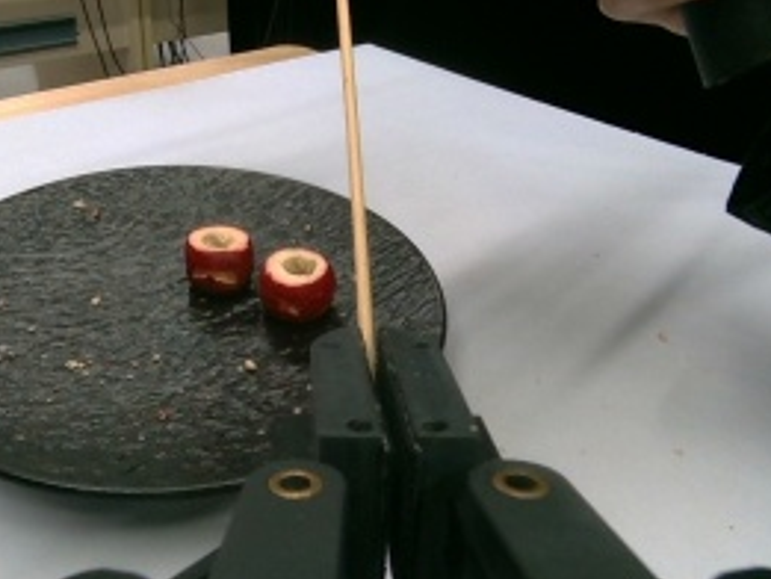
Input: Set the gripper width for the red hollowed fruit slice at pixel <296, 276>: how wide is it, in mm? Use a full sentence.
Output: The red hollowed fruit slice at pixel <296, 276> is approximately 29 millimeters in width.
Input: Camera-wise, the black slate plate or the red hollowed fruit slice at pixel <296, 276>, which is closer? Use a full sentence.
Output: Measured from the camera, the closer of the black slate plate and the red hollowed fruit slice at pixel <296, 276> is the black slate plate.
Input: Please compute the straight-line distance between the black slate plate at pixel <66, 370> and the red hollowed fruit slice at pixel <296, 276>. Measure in mm. Use a full sentence.
Output: distance from the black slate plate at pixel <66, 370> to the red hollowed fruit slice at pixel <296, 276> is roughly 94 millimeters
